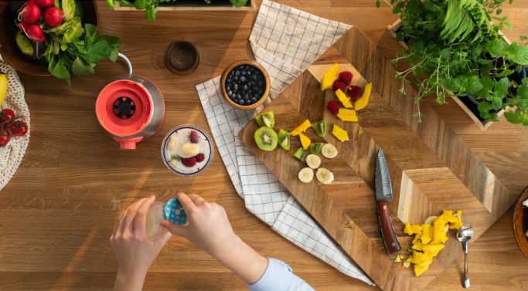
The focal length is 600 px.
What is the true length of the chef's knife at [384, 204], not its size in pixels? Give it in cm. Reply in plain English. The longest visible dimension of the chef's knife at [384, 204] is 20.0 cm.
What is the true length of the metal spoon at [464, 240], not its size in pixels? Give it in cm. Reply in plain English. The longest visible dimension of the metal spoon at [464, 240] is 12.0 cm.
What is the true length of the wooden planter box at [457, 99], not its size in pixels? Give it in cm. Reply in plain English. The longest visible dimension of the wooden planter box at [457, 99] is 26.5 cm.
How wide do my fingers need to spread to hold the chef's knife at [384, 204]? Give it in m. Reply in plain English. The real-world width of the chef's knife at [384, 204] is close to 0.028 m.
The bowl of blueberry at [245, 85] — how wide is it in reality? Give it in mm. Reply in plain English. In reality, the bowl of blueberry at [245, 85] is 94 mm wide.
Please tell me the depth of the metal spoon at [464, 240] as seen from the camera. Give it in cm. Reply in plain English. The metal spoon at [464, 240] has a depth from the camera of 115.9 cm.
